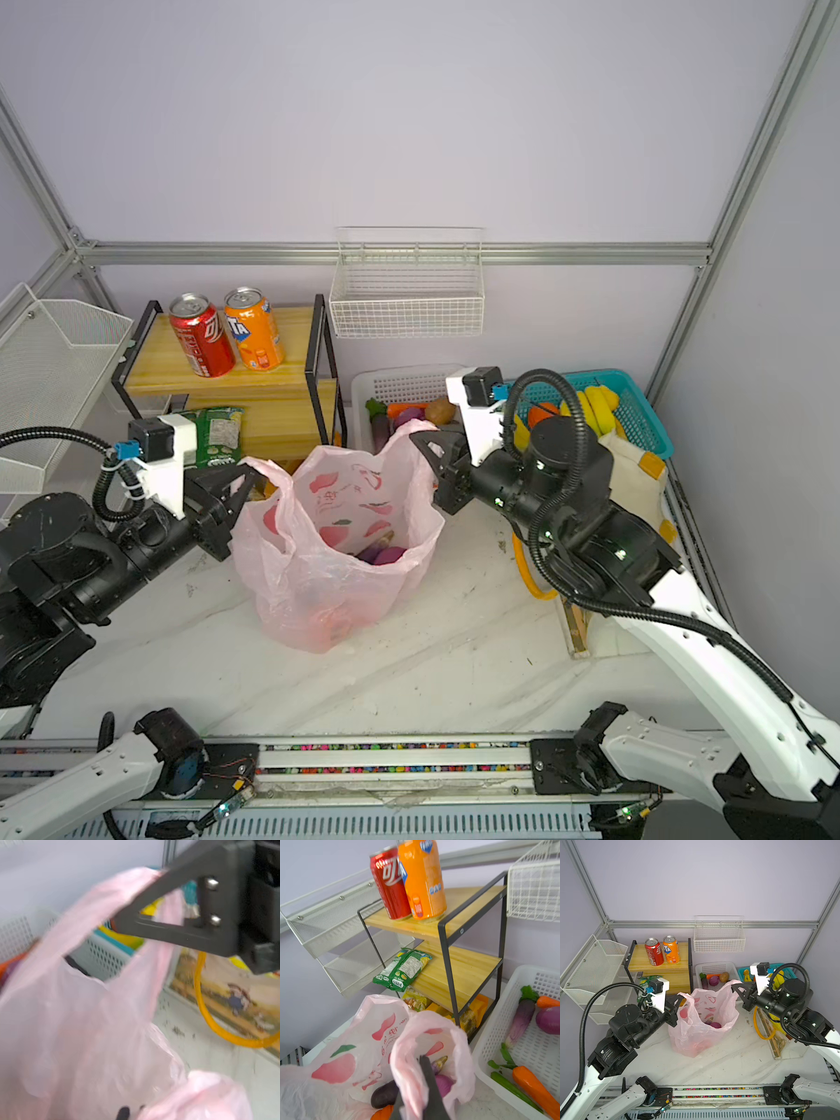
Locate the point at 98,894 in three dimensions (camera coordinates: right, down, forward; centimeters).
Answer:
(-2.6, -5.1, 17.5)

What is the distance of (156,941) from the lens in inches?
7.57

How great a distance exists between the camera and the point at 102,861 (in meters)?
0.743

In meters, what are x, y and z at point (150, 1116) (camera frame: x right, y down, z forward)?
(0.003, 0.038, 0.086)

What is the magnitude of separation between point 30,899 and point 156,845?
0.426 meters

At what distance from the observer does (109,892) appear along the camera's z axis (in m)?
0.172

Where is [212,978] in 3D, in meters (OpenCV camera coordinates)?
(0.128, -0.003, 0.507)

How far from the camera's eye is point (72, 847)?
0.657 metres

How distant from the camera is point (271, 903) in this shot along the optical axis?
0.459ft

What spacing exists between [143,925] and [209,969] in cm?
32.9

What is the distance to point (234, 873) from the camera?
154 millimetres

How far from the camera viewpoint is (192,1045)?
0.561 m

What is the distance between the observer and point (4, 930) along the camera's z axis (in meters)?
0.614

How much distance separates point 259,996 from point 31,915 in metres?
0.519

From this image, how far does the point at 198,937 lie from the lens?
0.177 metres
